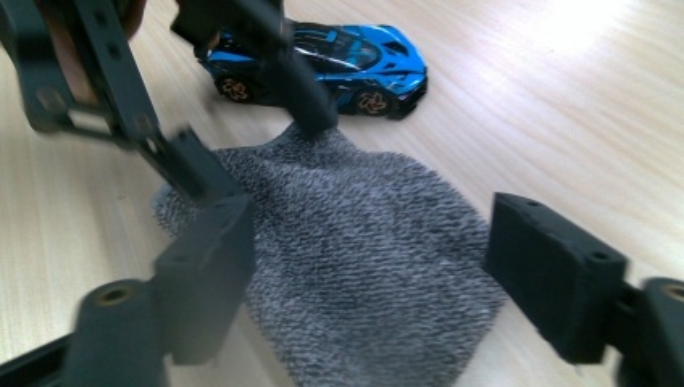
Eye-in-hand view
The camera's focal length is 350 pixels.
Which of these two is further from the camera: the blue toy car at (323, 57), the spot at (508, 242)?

The blue toy car at (323, 57) lies farther out.

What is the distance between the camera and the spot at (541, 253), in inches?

The spot at (541, 253) sits about 2.9 inches away.

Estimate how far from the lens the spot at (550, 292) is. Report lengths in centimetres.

The camera is 7.2 centimetres from the spot at (550, 292).

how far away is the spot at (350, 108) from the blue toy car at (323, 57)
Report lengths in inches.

Close to 1.4 inches.

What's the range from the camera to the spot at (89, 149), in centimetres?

22.0 centimetres from the camera.

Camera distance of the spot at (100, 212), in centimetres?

19.2 centimetres, roughly.

